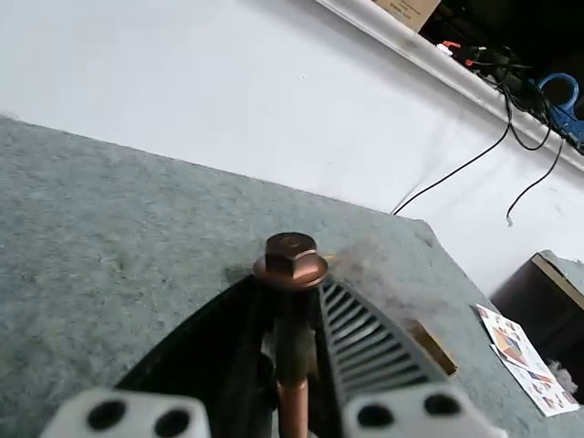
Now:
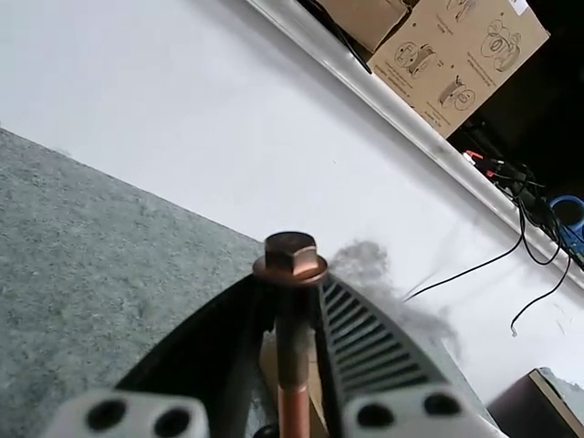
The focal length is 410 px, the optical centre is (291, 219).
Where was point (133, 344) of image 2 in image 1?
[118, 297]
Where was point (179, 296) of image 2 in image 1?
[160, 242]
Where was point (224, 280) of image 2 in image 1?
[207, 220]
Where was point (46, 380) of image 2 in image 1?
[31, 346]
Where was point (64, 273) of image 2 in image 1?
[32, 240]
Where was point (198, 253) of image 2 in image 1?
[174, 197]
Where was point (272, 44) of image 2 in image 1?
out of view
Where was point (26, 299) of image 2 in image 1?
out of view
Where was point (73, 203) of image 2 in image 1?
[29, 167]
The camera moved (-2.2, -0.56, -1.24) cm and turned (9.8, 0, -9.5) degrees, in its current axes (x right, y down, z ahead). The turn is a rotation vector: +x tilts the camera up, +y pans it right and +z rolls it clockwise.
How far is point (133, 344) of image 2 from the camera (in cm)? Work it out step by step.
Match in image 1: (118, 297)
Lens distortion: small
With the camera's turn undone = (118, 297) rotated by (-9.8, 0, 9.5) degrees = (94, 341)
Shift in x = 94 - 133 = -39 px
Pixels from centre = 94 - 291 = -197 px
Depth = (focal length · move right - pixels from centre · move ahead) / shift = (410 · (-2.2) - (-197) · (-1.24)) / (-39) = (-902 - 244.28) / (-39) = -1146.28 / (-39) = 29.4 cm
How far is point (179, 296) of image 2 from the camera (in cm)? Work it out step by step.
Match in image 1: (160, 242)
Lens distortion: small
With the camera's turn undone = (160, 242) rotated by (-9.8, 0, 9.5) degrees = (149, 291)
Shift in x = 149 - 179 = -30 px
Pixels from centre = 149 - 291 = -142 px
Depth = (focal length · move right - pixels from centre · move ahead) / shift = (410 · (-2.2) - (-142) · (-1.24)) / (-30) = (-902 - 176.08) / (-30) = -1078.08 / (-30) = 35.9 cm
